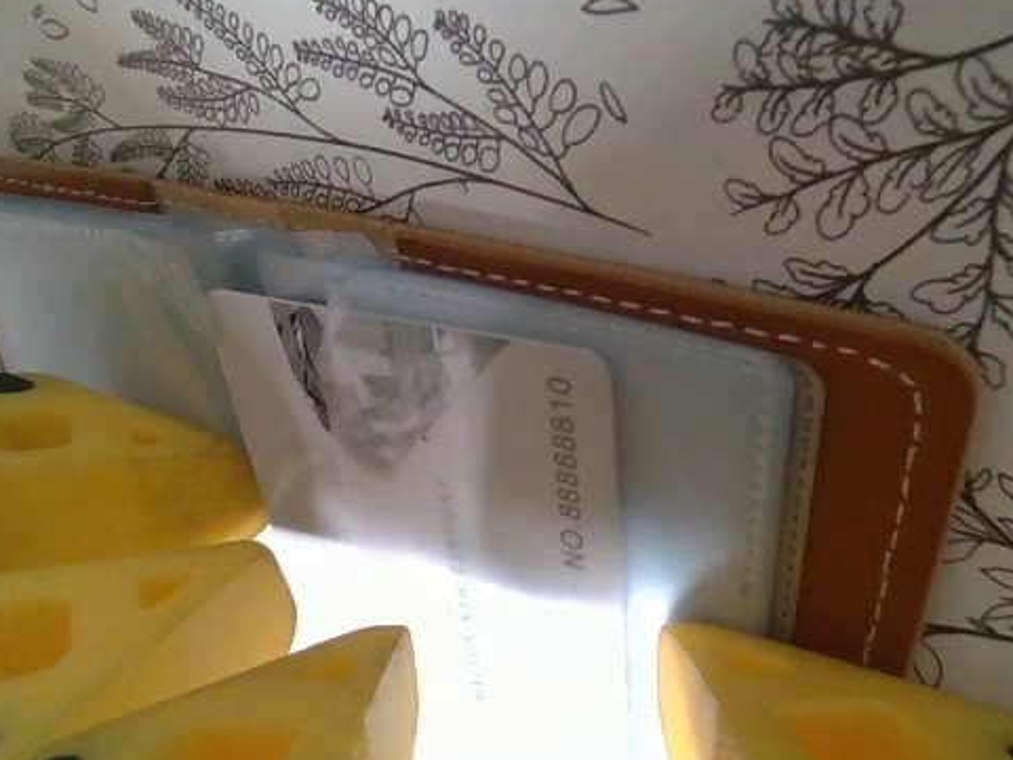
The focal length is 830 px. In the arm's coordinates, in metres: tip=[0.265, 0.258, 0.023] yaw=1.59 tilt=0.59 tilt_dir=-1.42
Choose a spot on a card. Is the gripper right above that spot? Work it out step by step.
Card: at (464, 443)
Spot straight below the gripper: (570, 624)
Gap right in the image: about -0.013 m
Gap up in the image: about 0.023 m
Image right, in the arm's axes = (cos(yaw), sin(yaw)) = (cos(1.59), sin(1.59)) = (-0.019, 1.000)
Image up, in the arm's axes = (-sin(yaw), cos(yaw)) = (-1.000, -0.019)
Move = gap right * image right + gap up * image up = -0.013 * (-0.019, 1.000) + 0.023 * (-1.000, -0.019) = (-0.023, -0.013) m
New position = tip + move = (0.265, 0.258) + (-0.023, -0.013) = (0.242, 0.245) m
Distance to move = sqrt((-0.023)^2 + (-0.013)^2) = 0.026 m
Lined up (within 0.02 m)? 0.026 >= 0.02, so no
